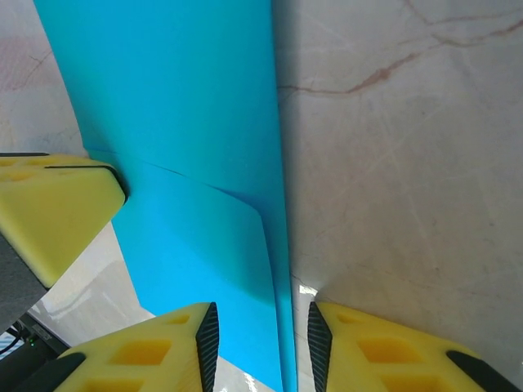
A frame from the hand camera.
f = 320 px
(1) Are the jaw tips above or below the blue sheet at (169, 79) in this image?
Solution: The jaw tips appear below the blue sheet at (169, 79) in the image.
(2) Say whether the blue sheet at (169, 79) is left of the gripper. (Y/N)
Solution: Y
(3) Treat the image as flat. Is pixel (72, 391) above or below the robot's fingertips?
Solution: Pixel (72, 391) appears below the robot's fingertips in the image.
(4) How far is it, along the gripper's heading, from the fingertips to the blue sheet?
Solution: 2.2 cm from the fingertips.
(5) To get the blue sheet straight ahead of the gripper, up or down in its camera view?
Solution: Up, in its own frame.
